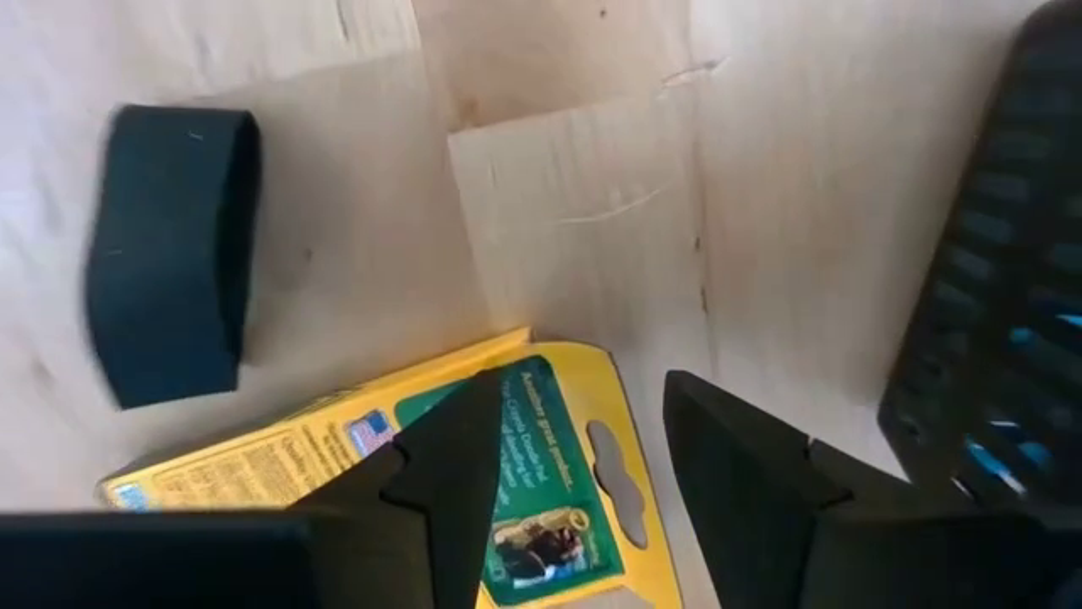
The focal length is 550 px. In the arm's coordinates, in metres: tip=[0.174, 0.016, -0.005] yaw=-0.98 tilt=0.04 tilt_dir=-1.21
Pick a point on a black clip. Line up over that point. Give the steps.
Black clip: pixel (169, 254)
Going straight down, the gripper lands at: (591, 395)
Gap right in the image ≈ -0.072 m
Gap up in the image ≈ 0.031 m
Image right, in the arm's axes = (cos(yaw), sin(yaw)) = (cos(-0.98), sin(-0.98)) = (0.557, -0.830)
Image up, in the arm's axes = (-sin(yaw), cos(yaw)) = (0.830, 0.557)
Move = gap right × image right + gap up × image up = -0.072 × (0.557, -0.830) + 0.031 × (0.830, 0.557) = (-0.014, 0.077) m
Goal = tip + move = (0.174, 0.016) + (-0.014, 0.077) = (0.160, 0.093) m
Length of the move = √((-0.014)² + 0.077²) = 0.078 m
Already lined up (within 0.02 m)? 0.078 ≥ 0.02, so no
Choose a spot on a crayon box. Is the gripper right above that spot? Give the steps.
Crayon box: pixel (538, 449)
Going straight down, the gripper lands at: (591, 395)
Gap right in the image ≈ -0.010 m
Gap up in the image ≈ -0.014 m
Image right, in the arm's axes = (cos(yaw), sin(yaw)) = (cos(-0.98), sin(-0.98)) = (0.557, -0.830)
Image up, in the arm's axes = (-sin(yaw), cos(yaw)) = (0.830, 0.557)
Move = gap right × image right + gap up × image up = -0.010 × (0.557, -0.830) + (-0.014) × (0.830, 0.557) = (-0.017, 0.001) m
Goal = tip + move = (0.174, 0.016) + (-0.017, 0.001) = (0.157, 0.017) m
Length of the move = √((-0.017)² + 0.001²) = 0.017 m
Lined up (within 0.02 m)? 0.017 < 0.02, so yes
